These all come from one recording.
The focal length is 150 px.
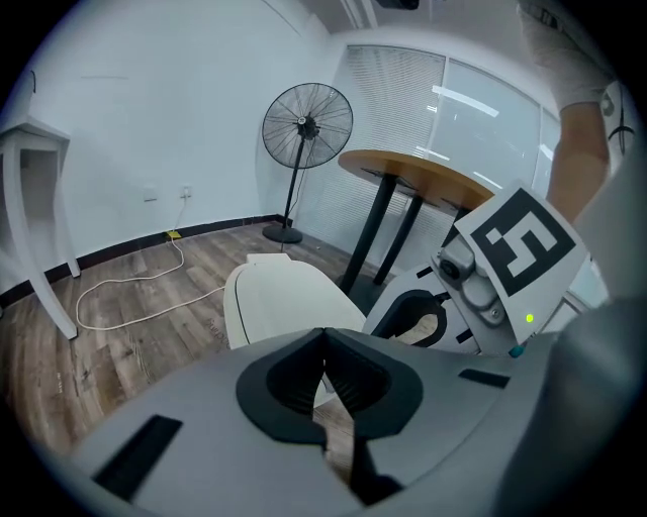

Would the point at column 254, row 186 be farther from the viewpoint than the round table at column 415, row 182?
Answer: yes
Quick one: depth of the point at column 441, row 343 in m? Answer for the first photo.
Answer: approx. 0.094 meters
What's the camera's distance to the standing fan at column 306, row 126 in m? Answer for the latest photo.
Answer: approx. 1.052 meters
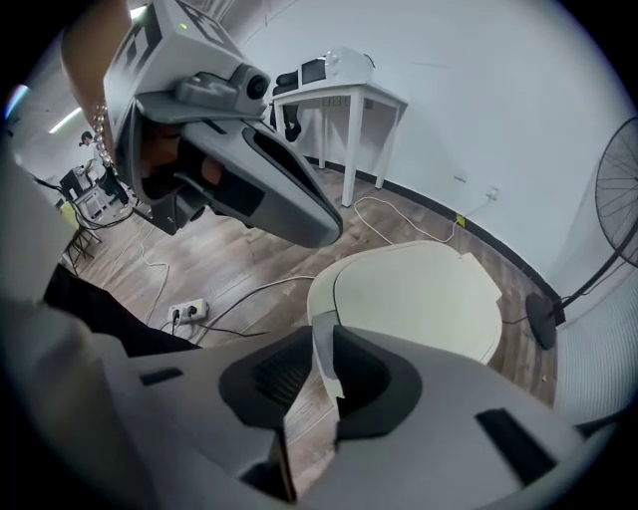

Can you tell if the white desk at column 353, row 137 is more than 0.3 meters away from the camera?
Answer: yes
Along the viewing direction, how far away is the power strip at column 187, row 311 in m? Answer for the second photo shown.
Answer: approx. 0.487 meters
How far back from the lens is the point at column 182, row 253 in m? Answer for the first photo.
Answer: approx. 0.837 meters
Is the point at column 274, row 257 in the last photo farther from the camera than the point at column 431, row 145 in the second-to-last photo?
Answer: no
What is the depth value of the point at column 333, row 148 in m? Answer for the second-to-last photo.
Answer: approx. 1.120 meters
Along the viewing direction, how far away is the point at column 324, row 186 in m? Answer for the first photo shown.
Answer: approx. 1.576 meters
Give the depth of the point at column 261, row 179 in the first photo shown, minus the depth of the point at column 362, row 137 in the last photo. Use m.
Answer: 0.251 meters
